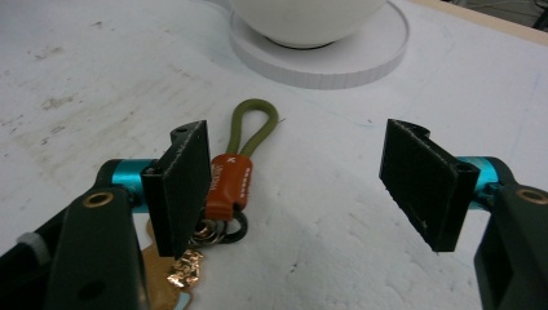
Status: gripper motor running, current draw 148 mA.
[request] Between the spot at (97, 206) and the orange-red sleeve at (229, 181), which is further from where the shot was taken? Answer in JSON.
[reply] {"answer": "orange-red sleeve at (229, 181)"}
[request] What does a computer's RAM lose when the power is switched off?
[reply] The data stored in it
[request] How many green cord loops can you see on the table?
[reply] There is one green cord loop.
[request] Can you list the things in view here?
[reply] There is a keychain with a green cord loop, a white rounded object on a round white base, and two black gripper jaws over a scuffed white surface.
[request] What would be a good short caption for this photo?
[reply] Keychain between open gripper jaws
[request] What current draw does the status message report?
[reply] 148 mA
